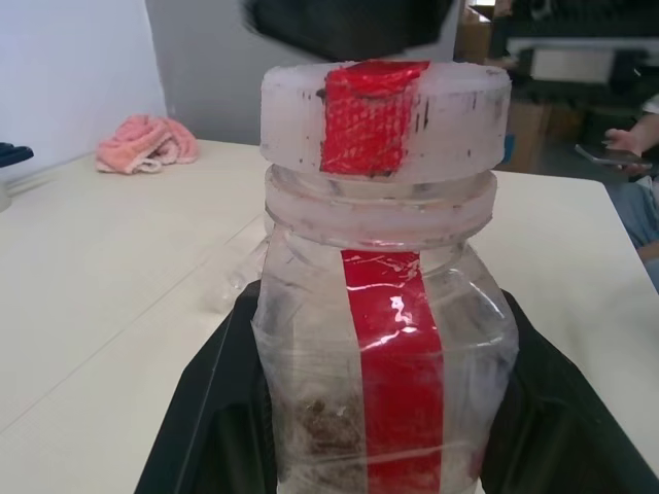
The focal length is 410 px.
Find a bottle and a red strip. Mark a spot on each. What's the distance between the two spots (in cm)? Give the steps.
Bottle: pixel (385, 331), depth ~ 5.9 cm
Red strip: pixel (369, 95), depth ~ 5.5 cm
Difference across the image ~ 3.3 cm
Depth difference = 5.9 - 5.5 = 0.4 cm
Total distance = sqrt(difference across the image**2 + depth difference**2) = sqrt(3.3**2 + 0.4**2) = 3.3 cm
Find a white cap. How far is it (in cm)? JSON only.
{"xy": [456, 129], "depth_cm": 5.7}
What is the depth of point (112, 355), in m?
0.285
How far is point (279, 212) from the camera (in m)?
0.065
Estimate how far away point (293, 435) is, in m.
0.064
